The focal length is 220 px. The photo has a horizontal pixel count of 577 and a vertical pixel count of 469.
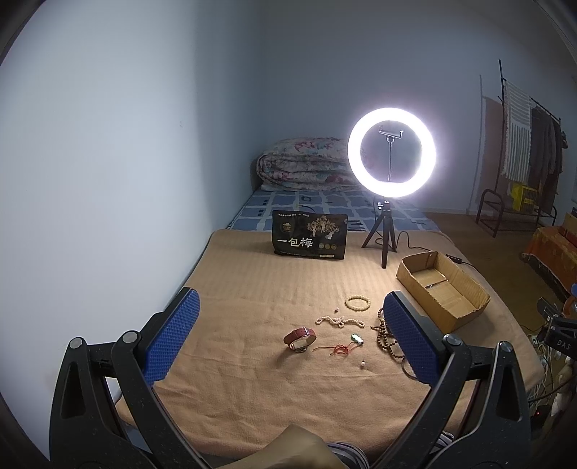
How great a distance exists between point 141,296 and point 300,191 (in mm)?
1134

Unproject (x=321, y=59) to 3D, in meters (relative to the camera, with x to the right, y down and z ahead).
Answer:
(0.249, -1.320, 1.368)

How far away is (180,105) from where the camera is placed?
51.8 cm

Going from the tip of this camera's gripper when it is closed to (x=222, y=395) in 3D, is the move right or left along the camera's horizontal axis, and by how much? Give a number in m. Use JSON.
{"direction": "left", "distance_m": 0.119}

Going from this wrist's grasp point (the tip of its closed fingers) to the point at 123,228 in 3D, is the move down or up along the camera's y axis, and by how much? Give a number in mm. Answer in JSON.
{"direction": "up", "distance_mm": 33}

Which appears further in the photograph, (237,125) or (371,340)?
(237,125)

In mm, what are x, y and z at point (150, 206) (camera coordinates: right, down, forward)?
(-327, -51, 451)

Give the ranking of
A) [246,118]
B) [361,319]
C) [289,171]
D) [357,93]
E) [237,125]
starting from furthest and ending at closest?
[357,93]
[289,171]
[246,118]
[237,125]
[361,319]

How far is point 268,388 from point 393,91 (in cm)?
202.4

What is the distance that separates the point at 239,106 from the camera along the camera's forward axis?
102.4cm

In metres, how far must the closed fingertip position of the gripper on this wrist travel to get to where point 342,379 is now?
0.329

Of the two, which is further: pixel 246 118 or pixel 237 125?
pixel 246 118

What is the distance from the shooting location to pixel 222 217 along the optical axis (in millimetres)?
914

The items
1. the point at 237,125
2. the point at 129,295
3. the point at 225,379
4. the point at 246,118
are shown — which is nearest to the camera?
the point at 225,379

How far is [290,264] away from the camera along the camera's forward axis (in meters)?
0.670

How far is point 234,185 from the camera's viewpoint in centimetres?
105.8

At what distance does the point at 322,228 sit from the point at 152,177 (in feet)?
1.635

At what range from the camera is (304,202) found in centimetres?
120.4

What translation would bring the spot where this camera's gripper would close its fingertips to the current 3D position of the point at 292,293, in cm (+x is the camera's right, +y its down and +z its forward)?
(0.9, 13.5, 42.4)

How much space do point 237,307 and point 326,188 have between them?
106.0 cm

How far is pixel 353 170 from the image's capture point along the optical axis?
600 mm

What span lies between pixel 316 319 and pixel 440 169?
6.529ft

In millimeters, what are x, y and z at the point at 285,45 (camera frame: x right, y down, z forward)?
(-31, -1441, 1318)

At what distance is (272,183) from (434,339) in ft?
4.471

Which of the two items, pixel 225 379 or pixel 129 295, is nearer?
pixel 225 379

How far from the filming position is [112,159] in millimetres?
310

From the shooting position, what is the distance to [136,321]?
37.6 centimetres
